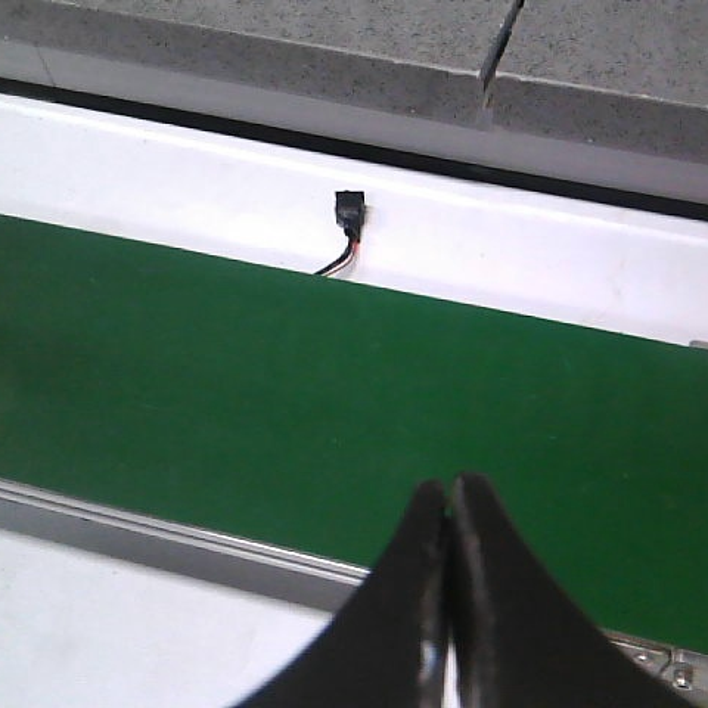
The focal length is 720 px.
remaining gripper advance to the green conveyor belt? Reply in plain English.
The approach depth from the fingertips to the green conveyor belt is about 8.4in.

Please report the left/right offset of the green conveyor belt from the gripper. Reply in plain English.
Measured sideways from the fingers, the position of the green conveyor belt is 4.2in to the left.

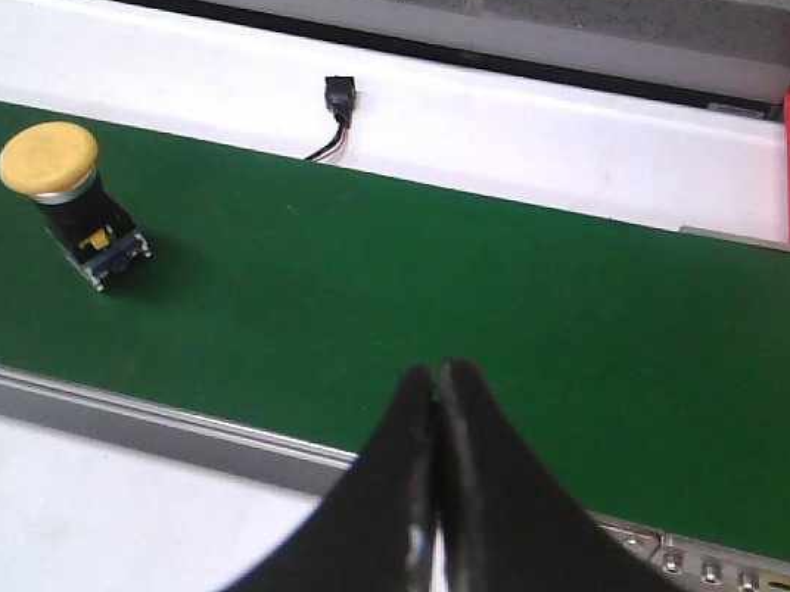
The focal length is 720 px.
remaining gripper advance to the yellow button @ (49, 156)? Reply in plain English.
The approach depth from the fingertips to the yellow button @ (49, 156) is about 6.9in.

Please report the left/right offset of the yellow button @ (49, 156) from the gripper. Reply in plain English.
Measured sideways from the fingers, the position of the yellow button @ (49, 156) is 6.1in to the left.

